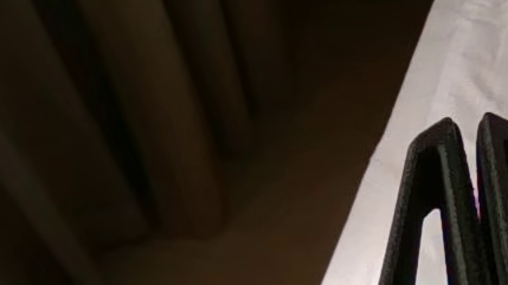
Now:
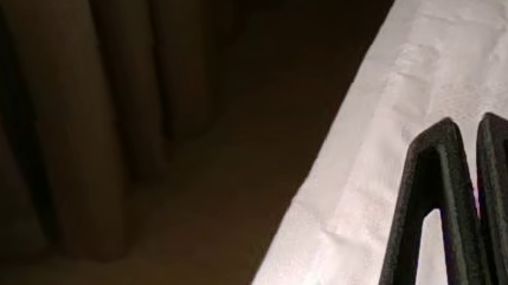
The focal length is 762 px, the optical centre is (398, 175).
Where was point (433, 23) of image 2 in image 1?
out of view
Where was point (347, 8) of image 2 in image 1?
out of view
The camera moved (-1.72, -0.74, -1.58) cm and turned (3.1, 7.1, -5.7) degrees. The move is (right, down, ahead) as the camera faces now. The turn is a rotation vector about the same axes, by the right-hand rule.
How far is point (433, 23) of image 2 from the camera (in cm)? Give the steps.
In image 1: out of view, so can't triangulate
Depth ~ 101.3 cm
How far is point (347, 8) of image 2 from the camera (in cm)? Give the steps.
In image 1: out of view, so can't triangulate
Depth ~ 201.7 cm
